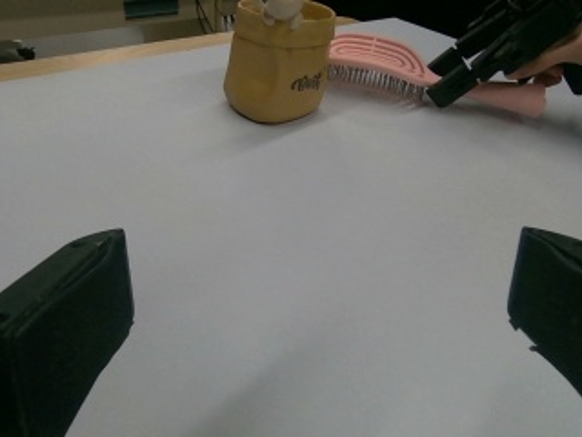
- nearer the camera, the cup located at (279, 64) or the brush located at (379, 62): cup
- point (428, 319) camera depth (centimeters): 18.4
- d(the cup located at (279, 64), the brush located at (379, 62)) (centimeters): 12.5
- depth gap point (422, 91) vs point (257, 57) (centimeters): 10.8
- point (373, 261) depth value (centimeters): 21.0
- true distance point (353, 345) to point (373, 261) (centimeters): 5.4
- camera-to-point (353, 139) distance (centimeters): 31.4
